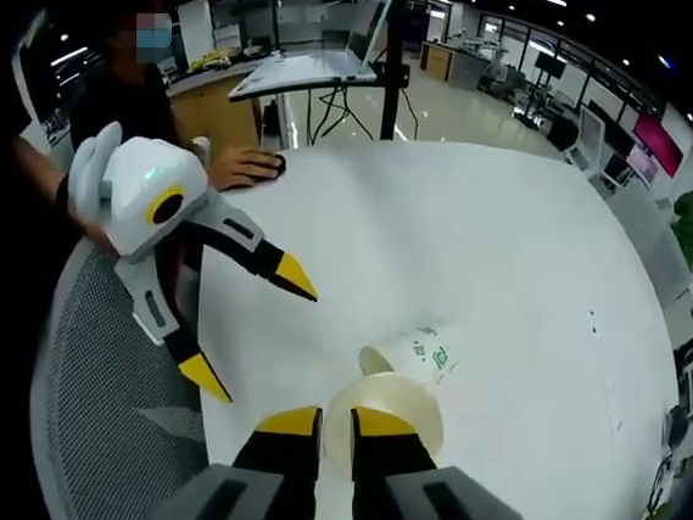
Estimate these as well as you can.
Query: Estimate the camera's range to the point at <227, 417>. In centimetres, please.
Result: 20.7 cm.
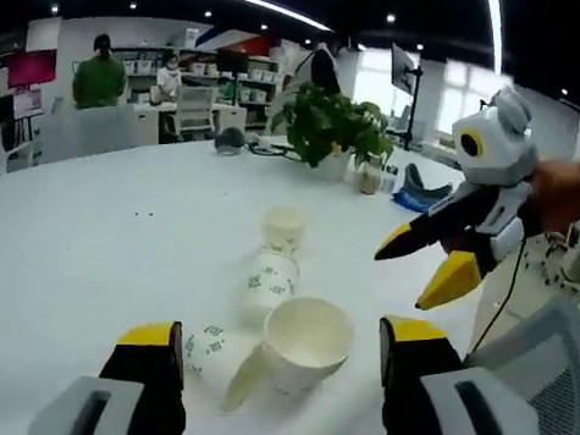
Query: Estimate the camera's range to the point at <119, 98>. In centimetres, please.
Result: 199.1 cm.
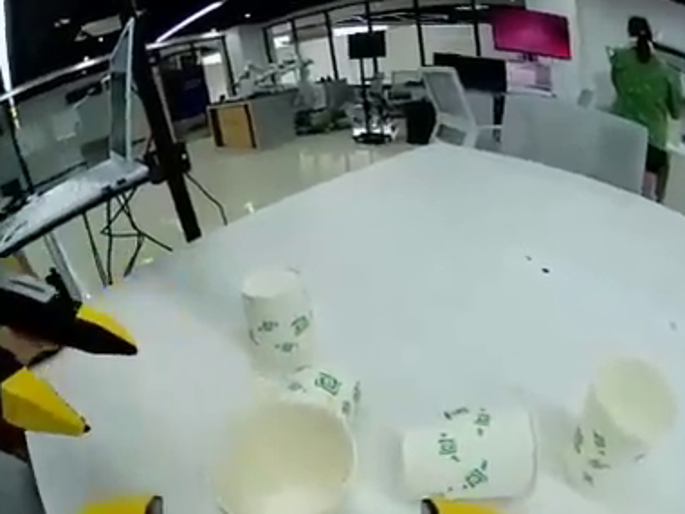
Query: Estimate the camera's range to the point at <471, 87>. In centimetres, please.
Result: 364.8 cm.
